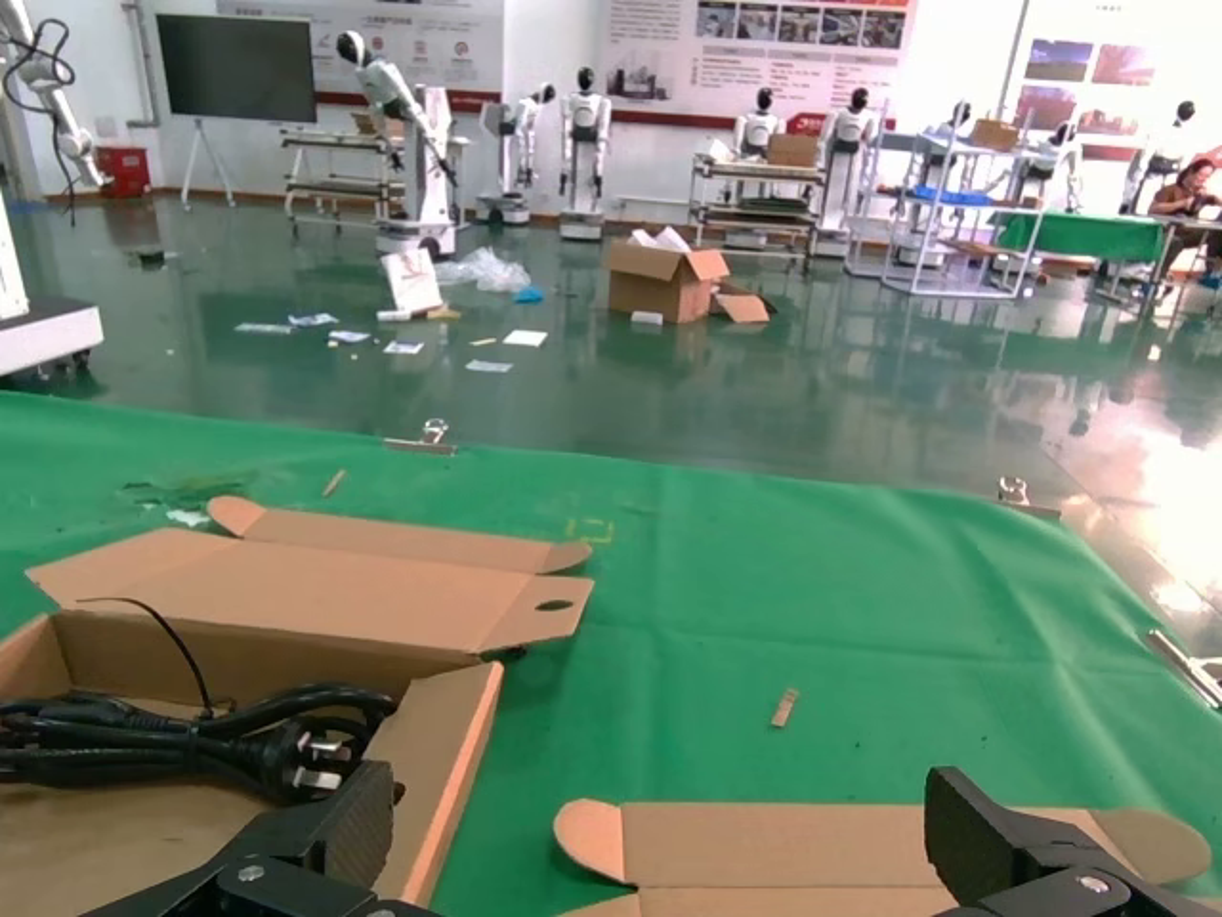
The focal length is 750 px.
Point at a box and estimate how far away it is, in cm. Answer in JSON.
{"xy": [663, 281], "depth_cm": 402.0}
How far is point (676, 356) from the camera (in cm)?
362.1
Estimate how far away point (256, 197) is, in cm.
588.6
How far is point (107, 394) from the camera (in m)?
2.736
